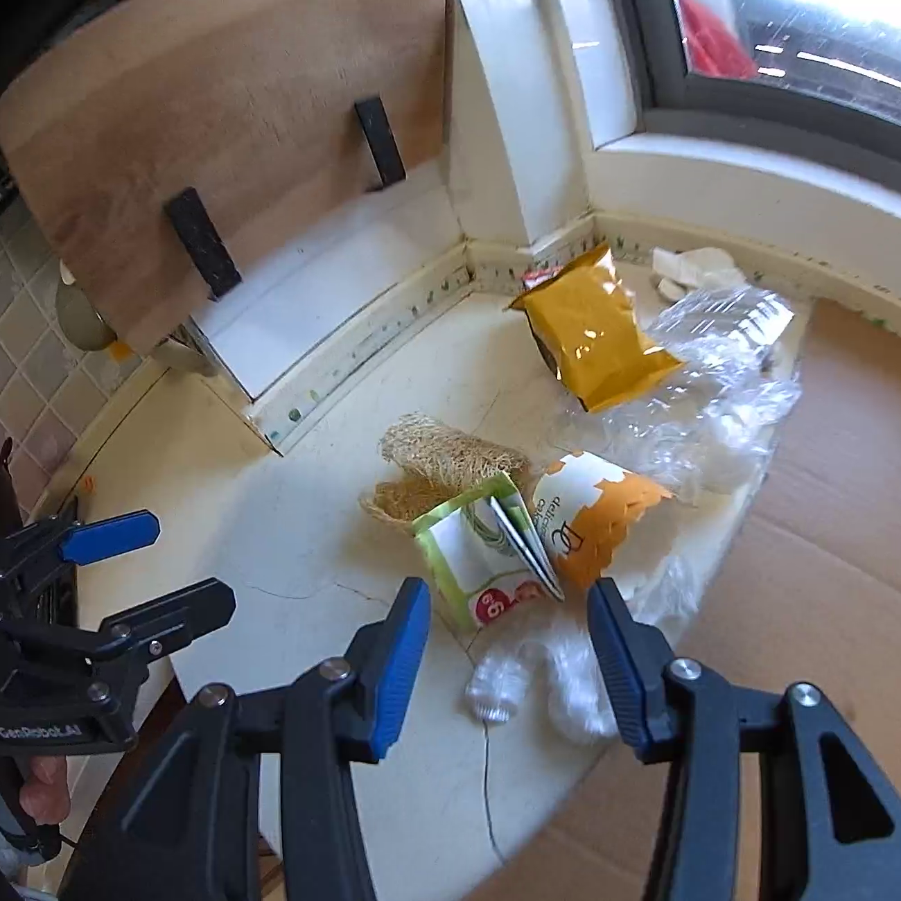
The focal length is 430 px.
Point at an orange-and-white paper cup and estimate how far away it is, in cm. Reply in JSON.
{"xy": [590, 513], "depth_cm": 16.4}
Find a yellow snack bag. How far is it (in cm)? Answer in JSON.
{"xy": [597, 340], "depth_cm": 18.9}
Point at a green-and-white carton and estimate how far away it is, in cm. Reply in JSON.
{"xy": [486, 555], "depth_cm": 19.6}
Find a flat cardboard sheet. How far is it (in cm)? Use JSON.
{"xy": [854, 520], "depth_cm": 17.1}
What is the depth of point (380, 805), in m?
0.153
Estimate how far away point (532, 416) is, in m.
0.277
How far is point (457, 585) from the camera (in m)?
0.190
